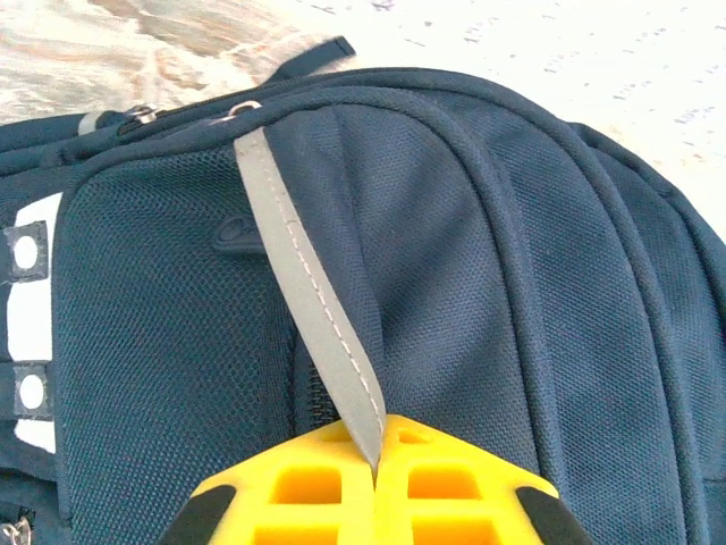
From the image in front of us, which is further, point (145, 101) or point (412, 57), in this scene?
point (412, 57)

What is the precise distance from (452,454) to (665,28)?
2.057 feet

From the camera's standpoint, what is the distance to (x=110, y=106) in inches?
15.05

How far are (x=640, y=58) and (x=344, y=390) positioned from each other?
0.649 m

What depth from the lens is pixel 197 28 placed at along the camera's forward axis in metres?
0.426

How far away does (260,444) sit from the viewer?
10.0 cm

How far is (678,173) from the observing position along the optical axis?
2.091ft

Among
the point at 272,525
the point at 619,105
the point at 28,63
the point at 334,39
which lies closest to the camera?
the point at 272,525

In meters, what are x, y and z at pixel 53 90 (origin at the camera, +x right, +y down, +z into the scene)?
(-0.257, -0.153, 0.369)

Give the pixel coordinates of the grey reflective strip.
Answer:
[306,295]

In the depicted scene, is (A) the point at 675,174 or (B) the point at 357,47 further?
(A) the point at 675,174

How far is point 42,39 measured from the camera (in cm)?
37.5

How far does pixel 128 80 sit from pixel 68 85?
0.155 feet

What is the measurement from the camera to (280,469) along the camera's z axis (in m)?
0.070

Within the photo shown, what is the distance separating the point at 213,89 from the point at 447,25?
0.296m

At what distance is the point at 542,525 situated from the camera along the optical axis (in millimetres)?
55

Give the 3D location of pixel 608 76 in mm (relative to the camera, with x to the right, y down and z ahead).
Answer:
(323, -255, 574)

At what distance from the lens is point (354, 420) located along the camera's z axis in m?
0.072
